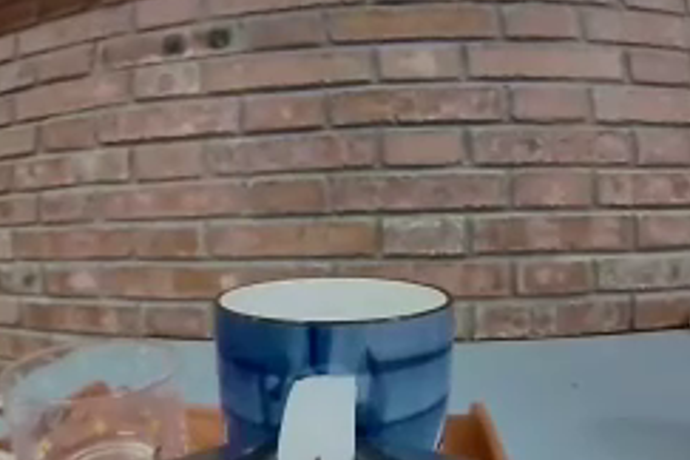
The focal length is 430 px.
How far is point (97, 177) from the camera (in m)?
0.609
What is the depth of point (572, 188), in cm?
52.0
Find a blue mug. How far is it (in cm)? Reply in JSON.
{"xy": [333, 353], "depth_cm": 11.3}
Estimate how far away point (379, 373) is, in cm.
11.3
